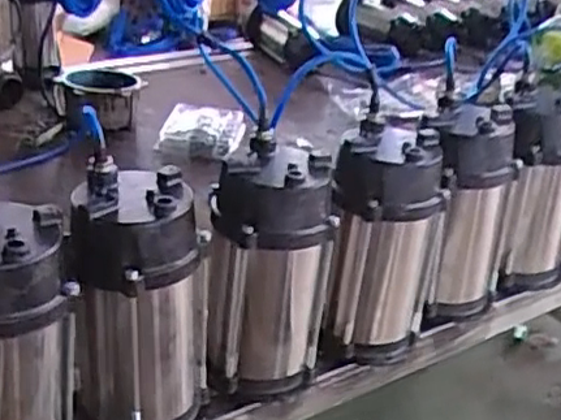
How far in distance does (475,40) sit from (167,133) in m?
0.93

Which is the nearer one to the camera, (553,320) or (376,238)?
(376,238)

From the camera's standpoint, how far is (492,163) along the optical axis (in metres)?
0.94

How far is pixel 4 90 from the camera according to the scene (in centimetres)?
145.6

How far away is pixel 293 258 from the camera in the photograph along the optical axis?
2.599 feet

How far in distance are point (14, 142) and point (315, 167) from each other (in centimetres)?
72.0

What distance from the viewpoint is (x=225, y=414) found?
848 mm

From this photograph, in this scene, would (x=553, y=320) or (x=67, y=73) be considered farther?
(x=553, y=320)

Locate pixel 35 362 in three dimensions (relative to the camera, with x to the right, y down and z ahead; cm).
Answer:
(-20.8, 12.9, 67.7)

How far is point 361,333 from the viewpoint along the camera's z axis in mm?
922

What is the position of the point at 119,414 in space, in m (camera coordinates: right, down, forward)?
(-0.161, 0.204, 0.801)

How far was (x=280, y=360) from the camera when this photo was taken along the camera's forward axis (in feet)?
2.84

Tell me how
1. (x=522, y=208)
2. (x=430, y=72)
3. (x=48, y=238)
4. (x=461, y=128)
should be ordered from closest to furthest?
(x=48, y=238)
(x=461, y=128)
(x=522, y=208)
(x=430, y=72)

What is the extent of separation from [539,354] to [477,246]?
129.1 centimetres

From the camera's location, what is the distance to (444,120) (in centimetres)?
92.3

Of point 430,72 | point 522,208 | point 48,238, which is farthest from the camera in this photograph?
point 430,72

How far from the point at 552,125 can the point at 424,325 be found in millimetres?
283

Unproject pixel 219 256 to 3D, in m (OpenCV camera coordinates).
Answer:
(-0.059, 0.045, 0.775)

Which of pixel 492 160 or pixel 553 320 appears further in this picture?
pixel 553 320

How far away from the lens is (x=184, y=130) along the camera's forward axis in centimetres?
139.9

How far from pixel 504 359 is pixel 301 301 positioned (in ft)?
4.74

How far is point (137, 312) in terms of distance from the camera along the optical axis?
71.8 centimetres

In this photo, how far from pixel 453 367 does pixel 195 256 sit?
1.54m
